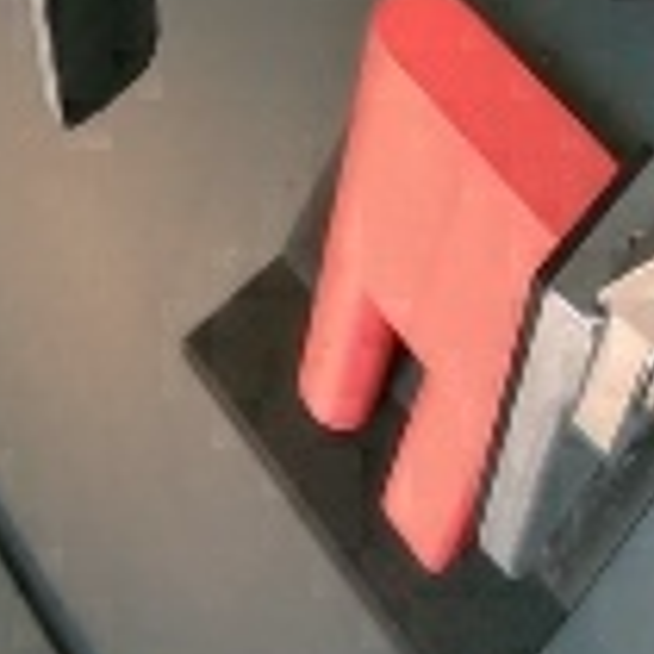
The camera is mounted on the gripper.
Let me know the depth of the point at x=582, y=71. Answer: Approx. 0.273 meters
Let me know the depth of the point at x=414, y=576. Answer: Approx. 0.268 meters
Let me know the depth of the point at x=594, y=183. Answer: Approx. 0.199 meters
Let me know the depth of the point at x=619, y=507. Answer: Approx. 0.263 meters
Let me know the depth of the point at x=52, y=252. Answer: Approx. 0.365 meters
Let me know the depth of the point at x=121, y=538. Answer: Approx. 0.352 meters
